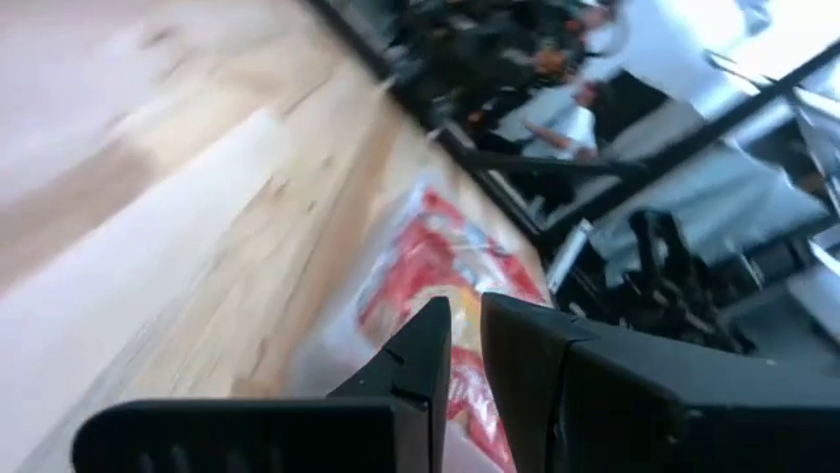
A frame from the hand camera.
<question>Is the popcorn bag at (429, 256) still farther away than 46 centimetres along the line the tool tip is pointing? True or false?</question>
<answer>False</answer>
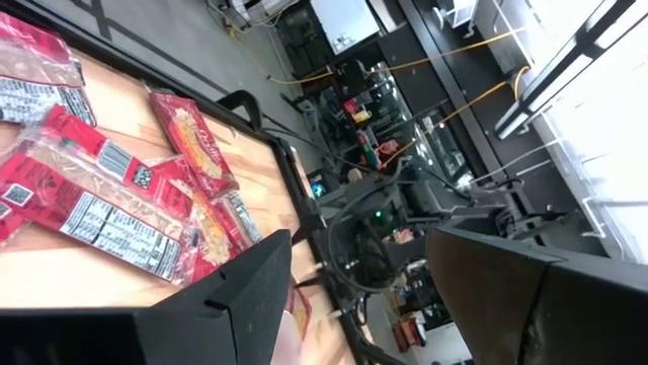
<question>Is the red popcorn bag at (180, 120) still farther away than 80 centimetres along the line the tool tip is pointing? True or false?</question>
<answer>False</answer>
